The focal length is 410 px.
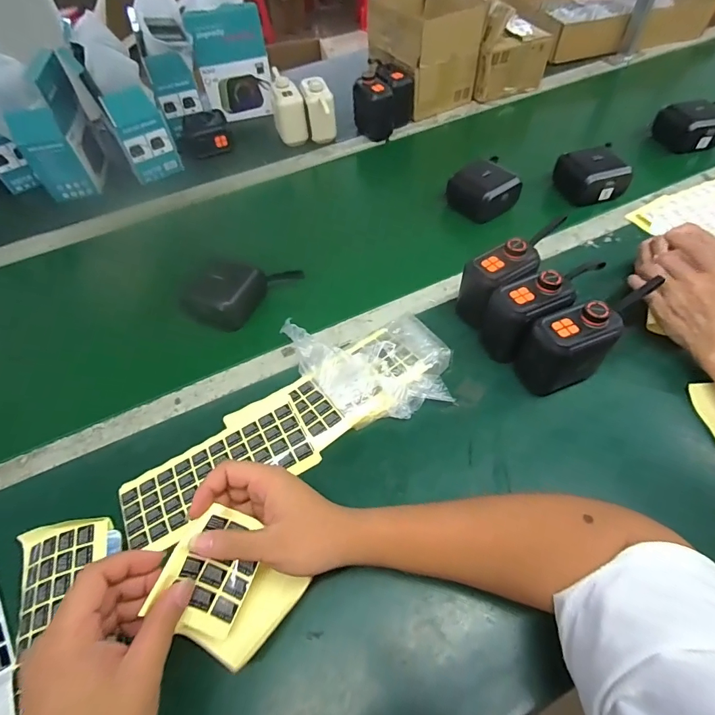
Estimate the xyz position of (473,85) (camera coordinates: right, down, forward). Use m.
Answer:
(0.239, -0.564, 0.850)

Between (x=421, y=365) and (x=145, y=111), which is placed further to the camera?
(x=145, y=111)

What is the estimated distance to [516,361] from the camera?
19.09 inches

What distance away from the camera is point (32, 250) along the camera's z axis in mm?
707

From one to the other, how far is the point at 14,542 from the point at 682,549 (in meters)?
0.586

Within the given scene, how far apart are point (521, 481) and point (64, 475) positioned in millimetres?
506

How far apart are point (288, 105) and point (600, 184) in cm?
56.7

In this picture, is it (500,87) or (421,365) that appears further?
(500,87)

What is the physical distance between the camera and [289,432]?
0.453 metres

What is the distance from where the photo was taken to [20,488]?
44.7 cm

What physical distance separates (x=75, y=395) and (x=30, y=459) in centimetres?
58.2

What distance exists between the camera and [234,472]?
1.137 ft

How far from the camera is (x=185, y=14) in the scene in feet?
2.515

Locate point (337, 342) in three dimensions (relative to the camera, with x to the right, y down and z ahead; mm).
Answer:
(-25, -18, 507)

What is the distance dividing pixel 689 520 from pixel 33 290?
3.582ft

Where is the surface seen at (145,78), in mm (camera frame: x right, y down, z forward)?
(-415, -547, 805)

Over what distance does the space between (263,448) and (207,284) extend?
243 mm

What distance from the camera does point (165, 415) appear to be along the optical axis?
49.5 cm

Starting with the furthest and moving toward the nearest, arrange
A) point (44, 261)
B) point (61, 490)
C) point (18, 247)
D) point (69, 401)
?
point (69, 401), point (44, 261), point (18, 247), point (61, 490)

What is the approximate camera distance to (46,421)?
92.5 cm

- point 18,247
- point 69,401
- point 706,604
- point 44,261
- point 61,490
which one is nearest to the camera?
point 706,604

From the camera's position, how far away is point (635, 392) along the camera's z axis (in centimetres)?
47.2

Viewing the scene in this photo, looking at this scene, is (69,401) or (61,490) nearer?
(61,490)
